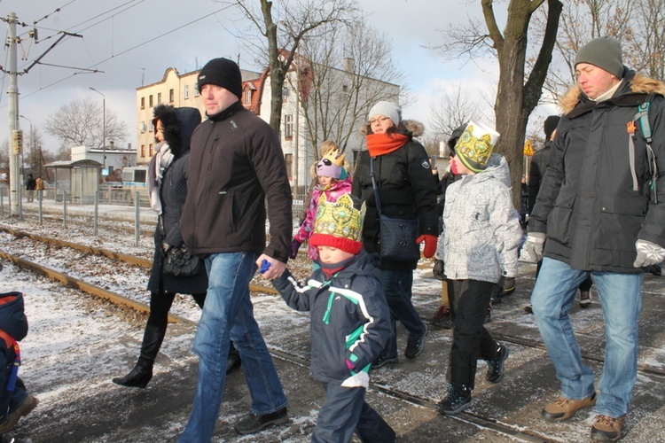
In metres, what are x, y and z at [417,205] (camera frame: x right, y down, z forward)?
(0.65, -0.13, 4.26)

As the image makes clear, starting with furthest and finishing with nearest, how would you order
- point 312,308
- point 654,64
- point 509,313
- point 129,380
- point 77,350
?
point 654,64
point 509,313
point 77,350
point 129,380
point 312,308

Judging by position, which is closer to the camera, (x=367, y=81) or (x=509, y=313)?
(x=509, y=313)

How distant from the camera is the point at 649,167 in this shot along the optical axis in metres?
2.92

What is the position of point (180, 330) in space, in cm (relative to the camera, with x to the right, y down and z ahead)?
(-142, 102, 517)

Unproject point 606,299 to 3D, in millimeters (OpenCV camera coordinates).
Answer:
(1552, 444, 3125)

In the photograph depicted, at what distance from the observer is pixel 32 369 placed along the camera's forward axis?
4.24 metres

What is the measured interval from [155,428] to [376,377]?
5.06 feet

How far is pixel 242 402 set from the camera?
358 centimetres

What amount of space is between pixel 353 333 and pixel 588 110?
1876 mm

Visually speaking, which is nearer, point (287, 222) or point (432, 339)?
point (287, 222)

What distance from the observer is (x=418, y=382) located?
389 centimetres

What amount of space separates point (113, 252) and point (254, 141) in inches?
339

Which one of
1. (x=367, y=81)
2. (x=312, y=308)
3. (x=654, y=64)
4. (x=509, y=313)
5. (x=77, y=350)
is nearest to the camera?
(x=312, y=308)

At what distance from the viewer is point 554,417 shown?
10.7 ft

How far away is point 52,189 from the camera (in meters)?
37.4

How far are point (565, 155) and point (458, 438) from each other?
1.76m

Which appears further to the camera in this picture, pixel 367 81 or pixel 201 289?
pixel 367 81

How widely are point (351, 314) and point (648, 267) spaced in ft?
5.36

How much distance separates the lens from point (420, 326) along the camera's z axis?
4.43 metres

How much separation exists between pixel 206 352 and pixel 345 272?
2.84 feet

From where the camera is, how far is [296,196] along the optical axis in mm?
23219

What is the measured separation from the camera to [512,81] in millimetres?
10445
